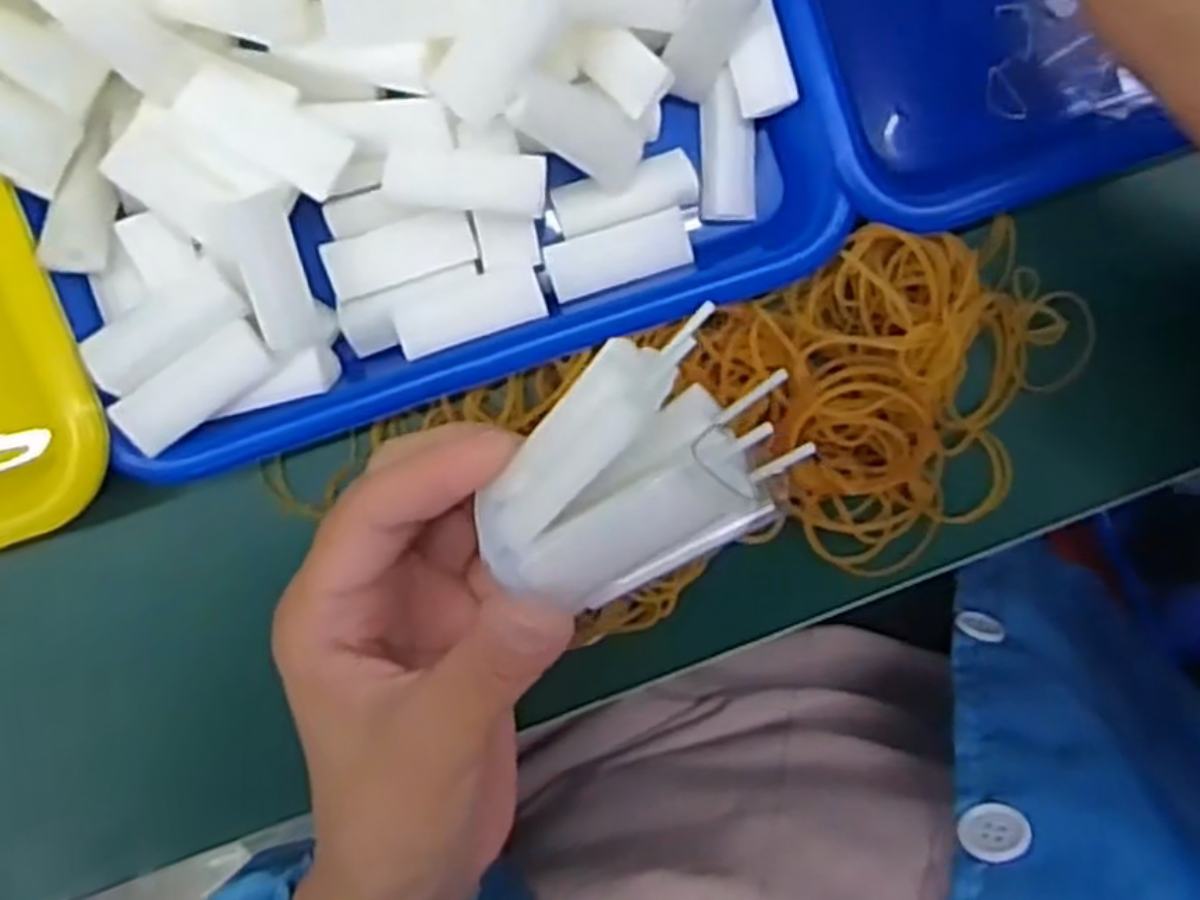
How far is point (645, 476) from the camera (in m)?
0.223
